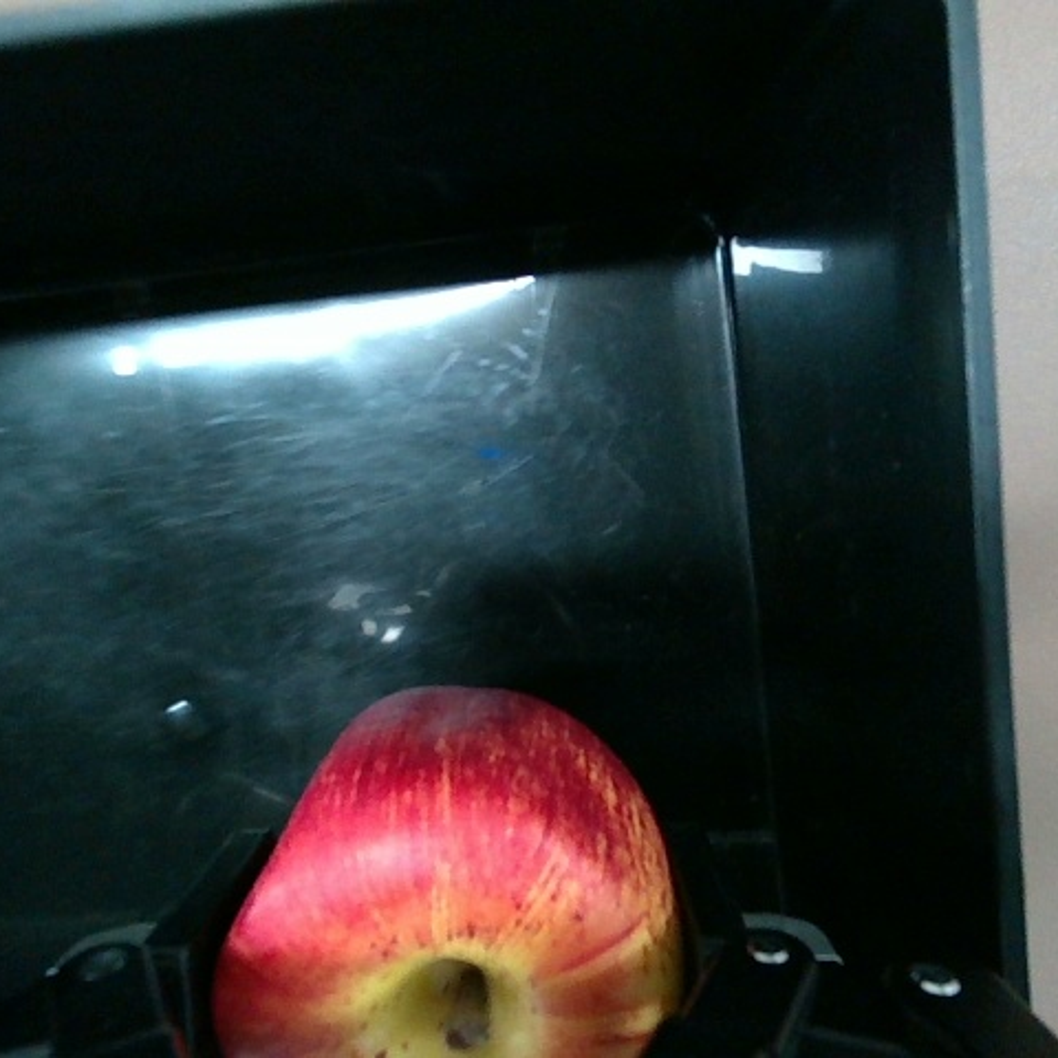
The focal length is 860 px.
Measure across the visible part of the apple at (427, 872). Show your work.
Real span ≈ 6.0 cm
Edges: (261, 872), (668, 872)
Span in pixels = 668 − 261 = 407 px
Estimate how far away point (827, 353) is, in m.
0.16
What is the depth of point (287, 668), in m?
0.22
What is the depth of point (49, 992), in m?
0.11
